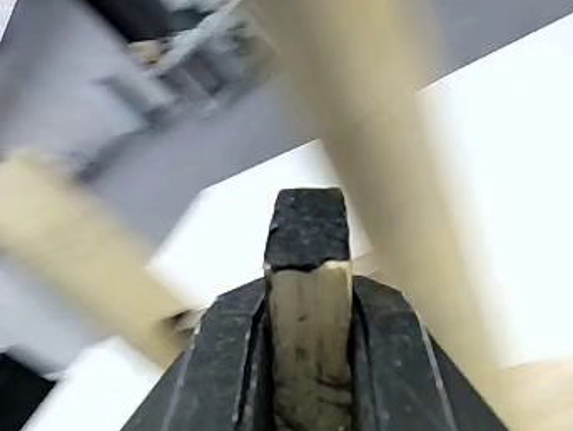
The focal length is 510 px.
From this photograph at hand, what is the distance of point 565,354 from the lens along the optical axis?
0.237m

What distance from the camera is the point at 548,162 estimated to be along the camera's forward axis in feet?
1.108

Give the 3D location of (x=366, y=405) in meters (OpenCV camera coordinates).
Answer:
(0.010, 0.024, 0.061)

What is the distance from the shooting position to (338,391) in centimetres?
7.9

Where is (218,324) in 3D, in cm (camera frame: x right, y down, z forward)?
(-1.0, 1.7, 7.7)

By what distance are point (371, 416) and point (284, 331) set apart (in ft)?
0.071

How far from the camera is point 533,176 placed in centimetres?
33.9

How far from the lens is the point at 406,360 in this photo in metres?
0.066

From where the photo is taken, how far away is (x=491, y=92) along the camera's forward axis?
17.46 inches

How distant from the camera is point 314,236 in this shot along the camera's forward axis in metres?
0.084

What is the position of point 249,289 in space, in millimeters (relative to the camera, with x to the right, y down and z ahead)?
(-6, 13, 87)

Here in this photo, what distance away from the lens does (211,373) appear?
0.066m

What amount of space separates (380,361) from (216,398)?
0.071 ft

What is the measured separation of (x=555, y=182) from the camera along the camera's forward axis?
322 mm
